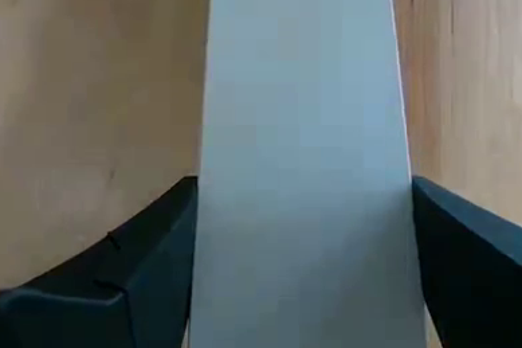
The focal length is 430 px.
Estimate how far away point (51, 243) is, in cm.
13.1
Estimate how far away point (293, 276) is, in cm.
8.3
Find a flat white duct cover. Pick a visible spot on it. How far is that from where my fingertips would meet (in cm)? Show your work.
Where the fingertips would meet: at (319, 201), depth: about 10.9 cm
Flat white duct cover: at (303, 144), depth: about 9.3 cm
Ahead = object depth - fingertip depth = 9.3 - 10.9 = -1.6 cm
Right of the fingertips: about -0.5 cm
Down from the fingertips: about -1.5 cm
Distance = sqrt(ahead^2 + right^2 + down^2) = sqrt((-1.6)^2 + (-0.5)^2 + (-1.5)^2) = 2.2 cm
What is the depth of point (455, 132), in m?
0.172
